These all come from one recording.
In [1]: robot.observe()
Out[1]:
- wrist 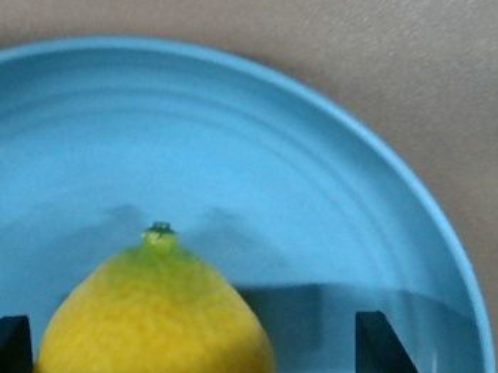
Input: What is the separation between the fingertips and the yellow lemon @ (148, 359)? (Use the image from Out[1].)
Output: about 5.7 centimetres
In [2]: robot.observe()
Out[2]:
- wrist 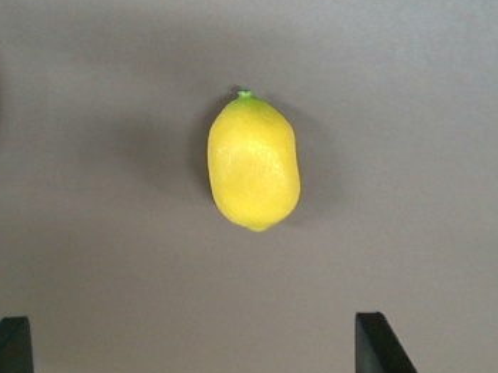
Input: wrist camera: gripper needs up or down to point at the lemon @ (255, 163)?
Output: up
